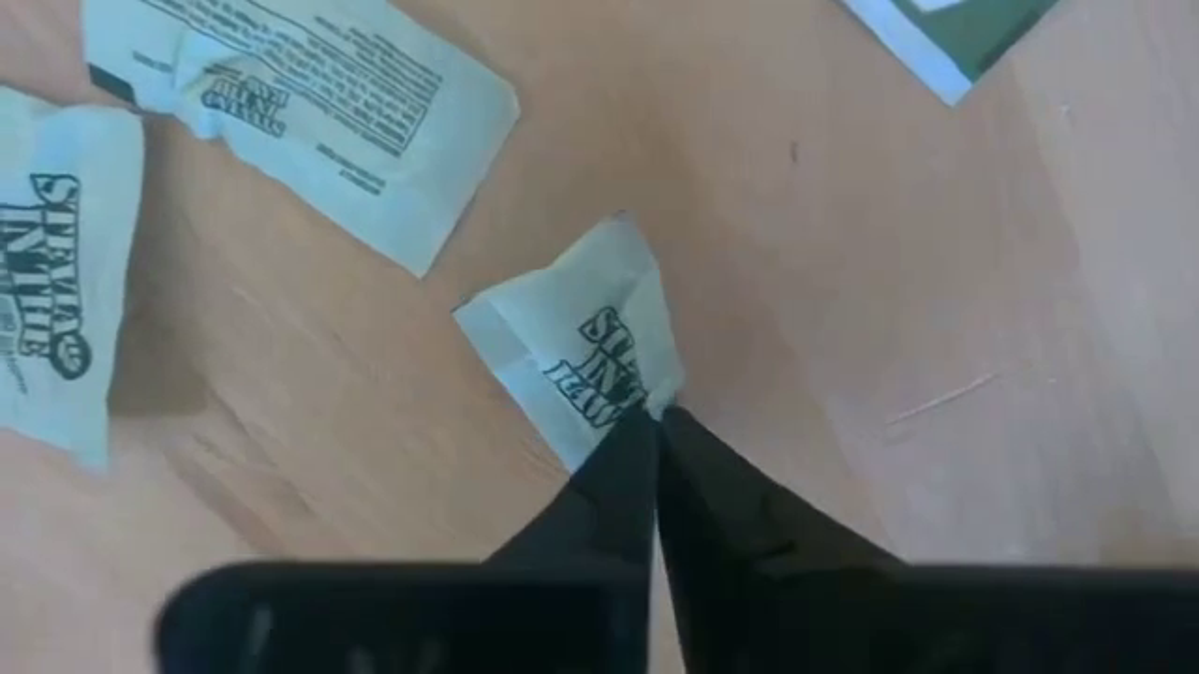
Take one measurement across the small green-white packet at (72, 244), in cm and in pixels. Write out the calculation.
Physical size ≈ 6.1 cm
Edge pixels: (72, 107), (72, 454)
Apparent size = 454 − 107 = 347 px
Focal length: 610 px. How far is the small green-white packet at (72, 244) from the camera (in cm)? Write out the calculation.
Depth = focal length × physical size ÷ apparent size = 610 × 6.1 ÷ 347 = 10.7 cm
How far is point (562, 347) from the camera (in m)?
0.10
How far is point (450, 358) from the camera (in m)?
0.11
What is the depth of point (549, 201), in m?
0.10
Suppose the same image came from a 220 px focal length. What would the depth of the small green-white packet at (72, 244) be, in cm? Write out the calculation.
Depth = focal length × physical size ÷ apparent size = 220 × 6.1 ÷ 347 = 3.9 cm
